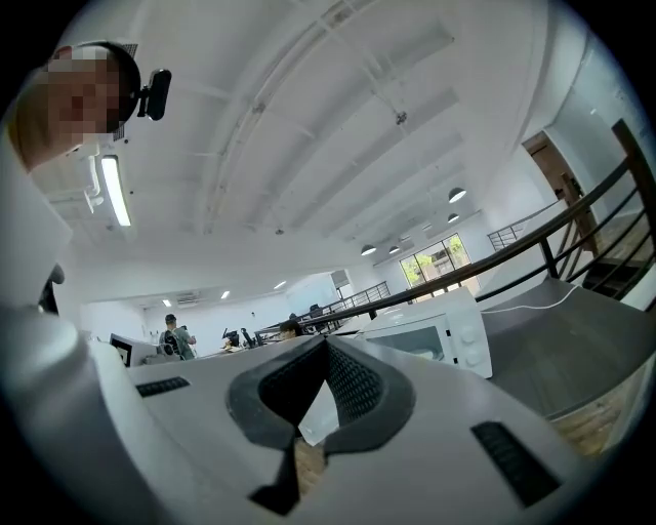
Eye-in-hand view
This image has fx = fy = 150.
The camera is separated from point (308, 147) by 2.5 metres.
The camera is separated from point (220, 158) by 1.9 metres.
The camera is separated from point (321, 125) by 2.2 metres.
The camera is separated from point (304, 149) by 2.6 metres.
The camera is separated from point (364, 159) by 3.3 metres.
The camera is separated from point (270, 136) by 2.1 metres.
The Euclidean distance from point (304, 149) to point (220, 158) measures 1.5 metres.
